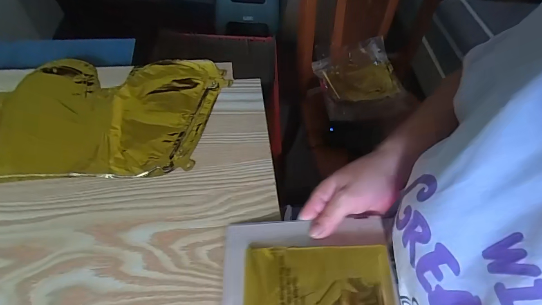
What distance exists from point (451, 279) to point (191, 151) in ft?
1.022

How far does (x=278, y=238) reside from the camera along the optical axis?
0.329 m

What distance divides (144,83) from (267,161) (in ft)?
0.742

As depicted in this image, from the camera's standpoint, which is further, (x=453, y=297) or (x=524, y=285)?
(x=453, y=297)

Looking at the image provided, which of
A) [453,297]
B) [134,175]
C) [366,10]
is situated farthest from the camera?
[366,10]

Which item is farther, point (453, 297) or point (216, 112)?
point (216, 112)

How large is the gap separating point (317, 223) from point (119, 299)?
0.207m

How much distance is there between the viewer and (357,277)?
291 millimetres

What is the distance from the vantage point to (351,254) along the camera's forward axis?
29.9cm

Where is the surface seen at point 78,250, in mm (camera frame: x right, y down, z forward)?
(-200, 102, 321)

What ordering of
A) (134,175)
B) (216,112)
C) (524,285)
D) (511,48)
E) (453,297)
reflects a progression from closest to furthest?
1. (524,285)
2. (453,297)
3. (511,48)
4. (134,175)
5. (216,112)

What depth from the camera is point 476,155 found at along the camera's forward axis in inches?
8.20

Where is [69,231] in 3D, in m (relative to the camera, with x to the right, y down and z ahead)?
(-0.218, 0.085, 0.333)

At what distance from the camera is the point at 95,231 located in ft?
1.092

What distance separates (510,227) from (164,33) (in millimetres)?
980

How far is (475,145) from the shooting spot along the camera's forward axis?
0.212 metres

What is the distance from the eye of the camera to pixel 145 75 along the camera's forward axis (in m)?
0.473

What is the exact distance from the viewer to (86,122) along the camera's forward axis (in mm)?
416

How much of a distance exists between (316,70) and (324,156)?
26.8cm

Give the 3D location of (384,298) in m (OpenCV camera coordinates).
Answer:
(0.104, 0.135, 0.284)

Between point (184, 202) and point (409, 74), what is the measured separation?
3.181 ft

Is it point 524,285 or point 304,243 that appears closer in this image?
point 524,285

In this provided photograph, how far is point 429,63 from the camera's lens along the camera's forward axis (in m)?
1.048
